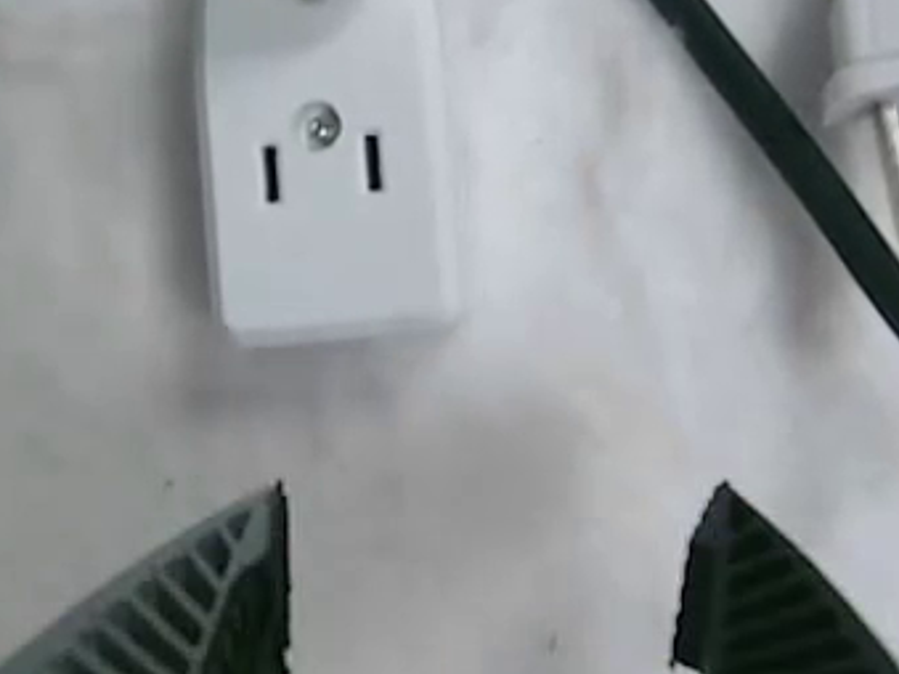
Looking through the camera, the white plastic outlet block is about 136 millimeters away.
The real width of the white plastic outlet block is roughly 29 millimeters.
